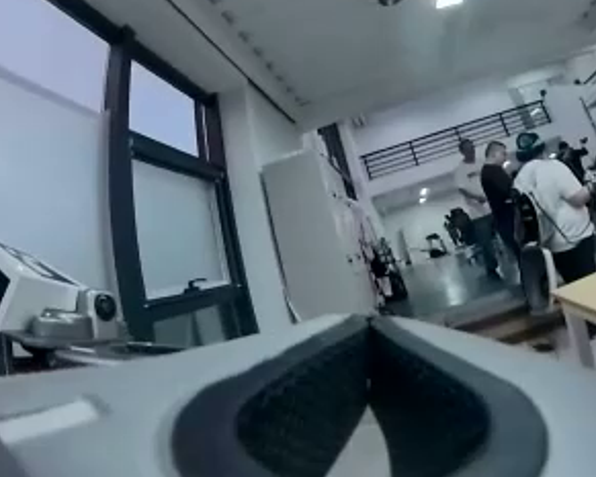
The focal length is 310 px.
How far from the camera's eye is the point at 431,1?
1.89 meters

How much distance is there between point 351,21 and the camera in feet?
6.89

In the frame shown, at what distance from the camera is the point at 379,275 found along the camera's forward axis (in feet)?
13.98

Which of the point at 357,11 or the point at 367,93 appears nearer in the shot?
the point at 357,11

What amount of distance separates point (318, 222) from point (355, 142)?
136.12 inches

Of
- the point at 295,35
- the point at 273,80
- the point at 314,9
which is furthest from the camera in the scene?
the point at 273,80

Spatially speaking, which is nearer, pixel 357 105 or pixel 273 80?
pixel 273 80

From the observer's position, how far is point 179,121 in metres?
2.13

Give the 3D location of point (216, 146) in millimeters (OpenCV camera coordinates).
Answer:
(-645, -681, 2322)

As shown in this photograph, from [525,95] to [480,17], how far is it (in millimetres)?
3098

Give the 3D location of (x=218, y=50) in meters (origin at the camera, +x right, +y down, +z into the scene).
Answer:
(-0.625, -1.290, 1.948)

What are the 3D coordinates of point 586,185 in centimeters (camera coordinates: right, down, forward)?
(184.6, -25.1, 143.6)

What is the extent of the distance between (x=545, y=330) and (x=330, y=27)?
10.239 feet

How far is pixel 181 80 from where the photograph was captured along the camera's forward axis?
6.836ft

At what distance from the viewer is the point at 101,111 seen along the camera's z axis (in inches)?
56.32

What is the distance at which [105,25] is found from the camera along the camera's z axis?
4.655 ft

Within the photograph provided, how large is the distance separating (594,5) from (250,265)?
445.0 cm

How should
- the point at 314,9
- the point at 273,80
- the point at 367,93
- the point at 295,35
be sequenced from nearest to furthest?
the point at 314,9 → the point at 295,35 → the point at 273,80 → the point at 367,93

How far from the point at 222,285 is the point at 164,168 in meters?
0.80

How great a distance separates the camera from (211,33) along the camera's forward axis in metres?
1.80

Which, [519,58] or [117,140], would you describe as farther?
[519,58]

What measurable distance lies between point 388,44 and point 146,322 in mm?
2878

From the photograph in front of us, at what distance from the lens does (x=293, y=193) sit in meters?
2.10
